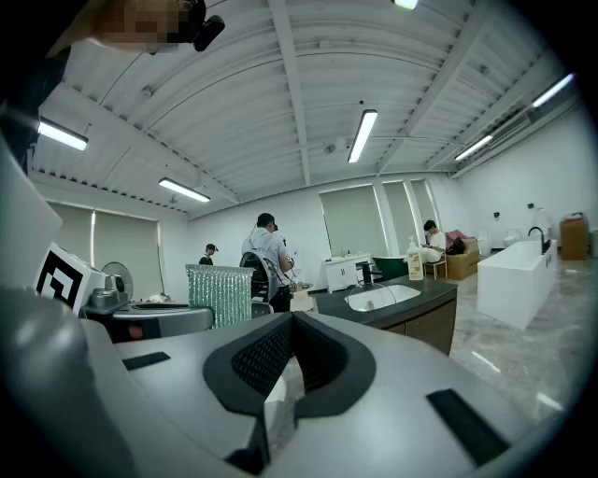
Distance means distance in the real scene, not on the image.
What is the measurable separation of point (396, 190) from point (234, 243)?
14.557 ft

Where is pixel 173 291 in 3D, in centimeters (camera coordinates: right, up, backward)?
(-295.3, -120.4, -263.7)

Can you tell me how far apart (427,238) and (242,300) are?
4302 millimetres

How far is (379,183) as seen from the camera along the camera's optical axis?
126.49 inches

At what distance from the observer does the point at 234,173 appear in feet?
7.815

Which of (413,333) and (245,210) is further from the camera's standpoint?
(245,210)

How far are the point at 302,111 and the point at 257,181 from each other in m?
1.872

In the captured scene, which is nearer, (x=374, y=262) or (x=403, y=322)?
(x=403, y=322)

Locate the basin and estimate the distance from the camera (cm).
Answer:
[383, 297], 81.9 cm

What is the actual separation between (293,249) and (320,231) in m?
0.771

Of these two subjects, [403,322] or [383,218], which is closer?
[403,322]

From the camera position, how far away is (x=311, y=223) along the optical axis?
3307 mm

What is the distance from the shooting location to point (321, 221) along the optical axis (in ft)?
10.844

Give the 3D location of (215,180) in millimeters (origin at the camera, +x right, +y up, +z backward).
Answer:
(-1575, 1193, -2396)

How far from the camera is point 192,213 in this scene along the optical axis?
341.0cm

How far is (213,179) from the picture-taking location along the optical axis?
2.345 meters

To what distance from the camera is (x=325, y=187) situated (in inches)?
132.03

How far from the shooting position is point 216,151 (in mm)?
1726
